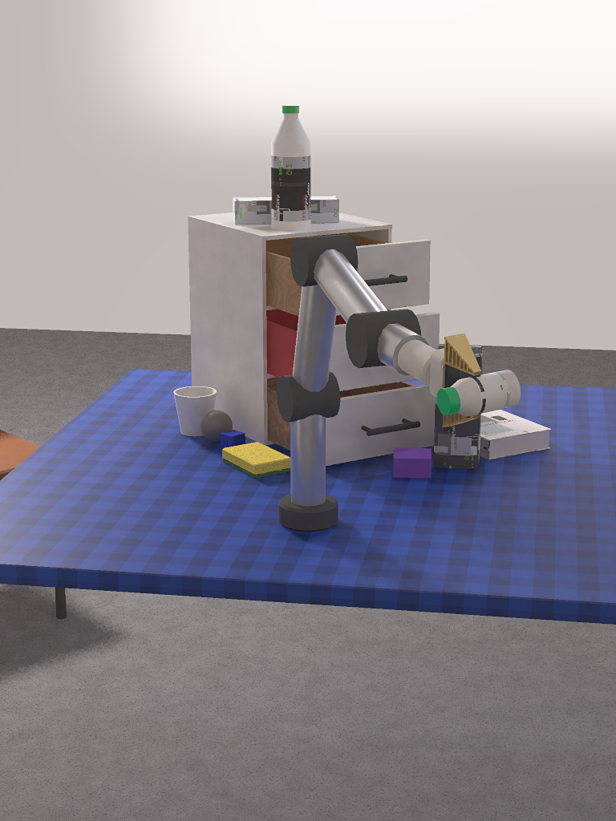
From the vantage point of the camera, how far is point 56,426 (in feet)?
18.973

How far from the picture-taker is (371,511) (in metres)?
2.226

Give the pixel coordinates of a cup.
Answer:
[193,407]

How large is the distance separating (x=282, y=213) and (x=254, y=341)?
228mm

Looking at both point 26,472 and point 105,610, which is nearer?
point 26,472

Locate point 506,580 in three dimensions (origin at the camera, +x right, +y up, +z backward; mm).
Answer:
(268, -229, -1959)

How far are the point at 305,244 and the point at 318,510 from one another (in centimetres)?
40.4

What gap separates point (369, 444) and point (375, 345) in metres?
0.686

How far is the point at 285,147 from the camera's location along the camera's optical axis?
2488 millimetres

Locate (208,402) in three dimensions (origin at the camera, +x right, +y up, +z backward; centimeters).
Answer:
(-17.9, 1.5, -259.6)

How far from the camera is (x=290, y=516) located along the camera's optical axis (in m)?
2.137

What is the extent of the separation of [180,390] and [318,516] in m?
0.598

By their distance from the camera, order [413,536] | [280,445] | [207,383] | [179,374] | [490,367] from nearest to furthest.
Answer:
1. [413,536]
2. [280,445]
3. [207,383]
4. [179,374]
5. [490,367]

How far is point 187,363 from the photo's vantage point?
6788 mm

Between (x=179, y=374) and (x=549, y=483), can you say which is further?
(x=179, y=374)

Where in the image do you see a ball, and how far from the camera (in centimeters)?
[216, 425], 254.6 centimeters

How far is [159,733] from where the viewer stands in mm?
3343

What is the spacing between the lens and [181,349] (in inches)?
277.83

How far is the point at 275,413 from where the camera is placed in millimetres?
2531
